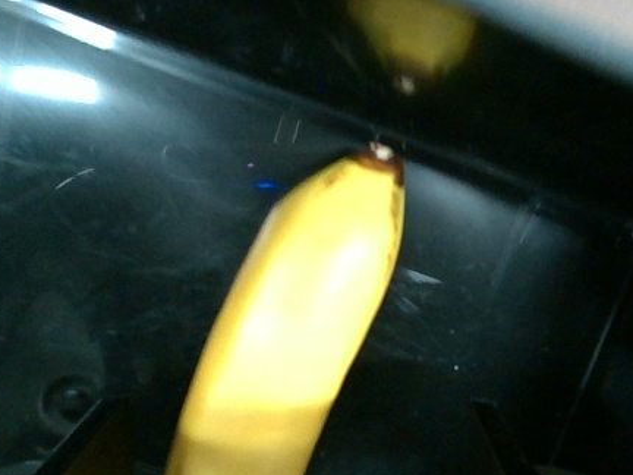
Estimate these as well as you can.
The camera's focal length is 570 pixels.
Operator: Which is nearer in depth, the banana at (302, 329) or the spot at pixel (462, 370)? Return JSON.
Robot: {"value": "banana at (302, 329)"}
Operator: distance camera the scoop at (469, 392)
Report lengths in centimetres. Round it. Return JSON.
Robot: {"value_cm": null}
